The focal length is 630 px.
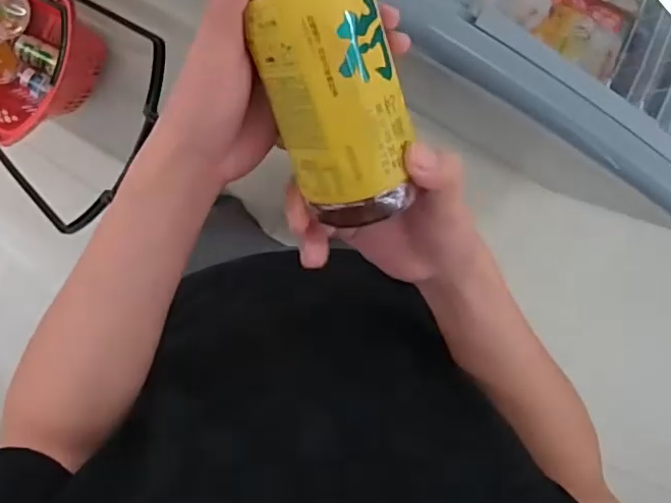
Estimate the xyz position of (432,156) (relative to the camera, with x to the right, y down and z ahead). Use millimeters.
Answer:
(49, -46, 308)

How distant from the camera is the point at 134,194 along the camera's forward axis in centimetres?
31.4

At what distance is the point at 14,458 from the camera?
0.984 feet

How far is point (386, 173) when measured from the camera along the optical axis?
0.307 meters

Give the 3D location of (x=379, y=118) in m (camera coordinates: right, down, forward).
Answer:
(0.021, -0.063, 0.296)

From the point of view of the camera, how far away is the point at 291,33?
0.878 feet

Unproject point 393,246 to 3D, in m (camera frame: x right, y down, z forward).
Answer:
(0.037, -0.003, 0.398)

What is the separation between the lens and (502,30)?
564mm

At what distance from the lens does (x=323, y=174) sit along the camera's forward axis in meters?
0.307

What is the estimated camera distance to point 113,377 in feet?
1.147

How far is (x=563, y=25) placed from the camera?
975 mm

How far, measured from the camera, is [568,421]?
0.409m
